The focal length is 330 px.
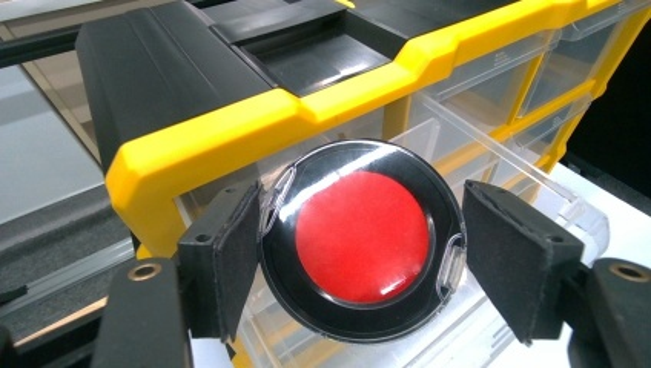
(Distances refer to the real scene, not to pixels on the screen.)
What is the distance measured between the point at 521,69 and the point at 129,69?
9.35 inches

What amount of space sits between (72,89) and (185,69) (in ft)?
4.124

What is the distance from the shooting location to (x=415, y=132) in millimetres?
151

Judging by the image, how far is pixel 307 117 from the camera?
0.426 ft

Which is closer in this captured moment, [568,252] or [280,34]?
[568,252]

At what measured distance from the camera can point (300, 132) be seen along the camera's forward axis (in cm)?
13.0

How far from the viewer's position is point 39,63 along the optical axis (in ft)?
3.324

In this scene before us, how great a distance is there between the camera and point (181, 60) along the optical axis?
0.152 meters

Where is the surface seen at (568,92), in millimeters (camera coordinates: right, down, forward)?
(222, -82, 298)

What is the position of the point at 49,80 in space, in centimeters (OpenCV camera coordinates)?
(-87.8, -33.0, 105.5)

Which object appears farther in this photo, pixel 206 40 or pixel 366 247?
pixel 206 40

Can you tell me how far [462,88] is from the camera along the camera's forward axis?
180mm

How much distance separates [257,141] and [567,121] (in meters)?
0.367

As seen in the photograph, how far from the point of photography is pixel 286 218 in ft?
0.285

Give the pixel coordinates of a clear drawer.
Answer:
[493,175]

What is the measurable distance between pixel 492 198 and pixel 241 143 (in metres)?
0.082

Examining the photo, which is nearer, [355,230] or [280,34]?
[355,230]

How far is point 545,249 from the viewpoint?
0.221 ft
